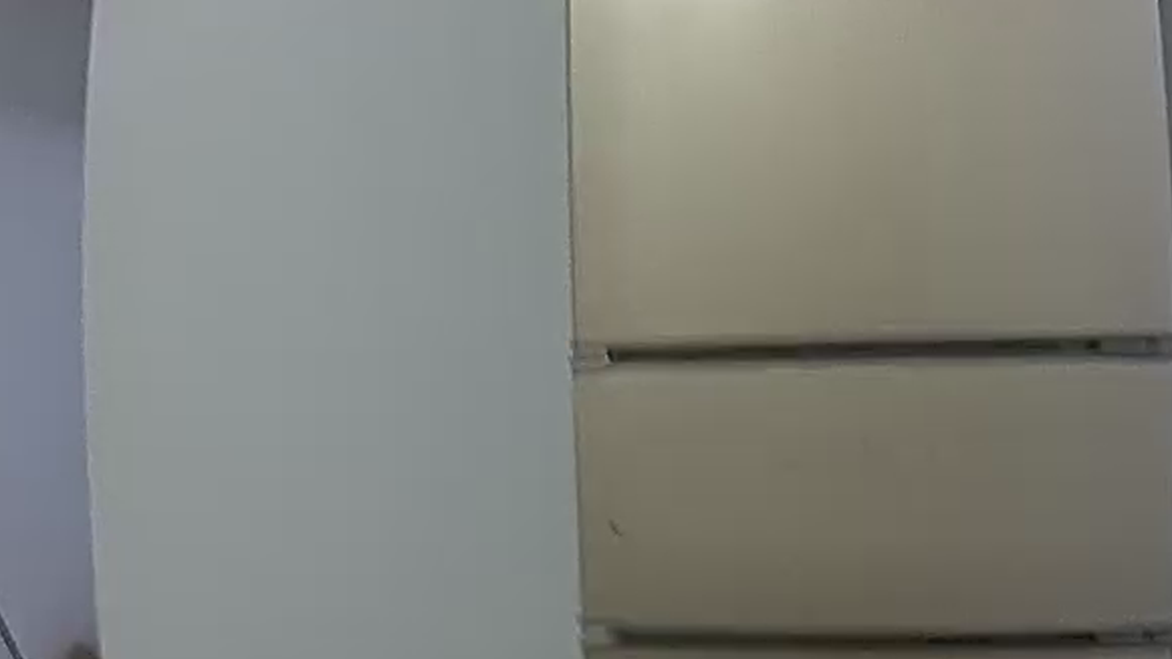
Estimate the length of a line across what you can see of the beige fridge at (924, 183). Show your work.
Physical size ≈ 50.0 cm
Edges: (576, 189), (1167, 179)
Size in the image = √((1167 - 576)² + (189 - 179)²) = 591 px
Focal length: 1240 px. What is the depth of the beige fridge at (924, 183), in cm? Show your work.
Depth = focal length × physical size / size in the image = 1240 × 50.0 / 591 = 104.9 cm
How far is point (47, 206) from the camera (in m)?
3.139
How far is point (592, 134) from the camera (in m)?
1.035
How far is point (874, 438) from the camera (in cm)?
101.3
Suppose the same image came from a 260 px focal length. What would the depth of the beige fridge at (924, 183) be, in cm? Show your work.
Depth = focal length × physical size / size in the image = 260 × 50.0 / 591 = 22.0 cm
